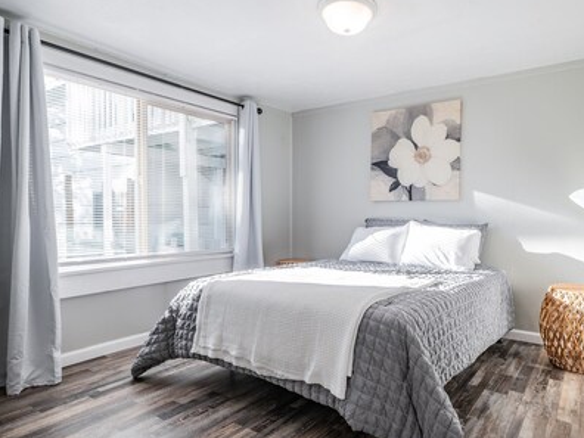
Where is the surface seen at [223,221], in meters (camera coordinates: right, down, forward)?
(-0.64, 0.03, 4.10)

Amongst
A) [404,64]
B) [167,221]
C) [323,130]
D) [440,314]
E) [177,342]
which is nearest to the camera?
[440,314]

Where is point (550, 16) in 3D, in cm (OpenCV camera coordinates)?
(156, -122, 222)

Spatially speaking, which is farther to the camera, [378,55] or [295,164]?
[295,164]

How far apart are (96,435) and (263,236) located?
2.54m

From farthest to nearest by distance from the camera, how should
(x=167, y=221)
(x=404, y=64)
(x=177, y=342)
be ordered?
(x=167, y=221) → (x=404, y=64) → (x=177, y=342)

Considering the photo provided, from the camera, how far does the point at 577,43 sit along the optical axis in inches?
100

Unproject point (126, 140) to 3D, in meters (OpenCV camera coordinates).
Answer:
(-1.27, -0.61, 3.40)

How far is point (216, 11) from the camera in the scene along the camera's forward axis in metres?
2.48

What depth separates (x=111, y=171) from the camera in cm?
330

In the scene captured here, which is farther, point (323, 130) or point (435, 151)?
point (323, 130)

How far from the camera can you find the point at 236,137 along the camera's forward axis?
163 inches

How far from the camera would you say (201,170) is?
3.93 meters

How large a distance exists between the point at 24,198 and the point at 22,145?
32 cm

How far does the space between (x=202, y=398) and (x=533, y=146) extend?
9.85 feet

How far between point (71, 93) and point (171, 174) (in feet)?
3.03

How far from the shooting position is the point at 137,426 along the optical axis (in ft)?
6.89

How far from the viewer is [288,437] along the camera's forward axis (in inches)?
75.1

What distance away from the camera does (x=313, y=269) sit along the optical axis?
3.01 metres

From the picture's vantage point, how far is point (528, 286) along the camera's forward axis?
302cm

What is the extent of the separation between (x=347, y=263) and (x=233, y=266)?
4.03 ft

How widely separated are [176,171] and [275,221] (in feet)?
4.01

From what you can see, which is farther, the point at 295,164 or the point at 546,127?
the point at 295,164
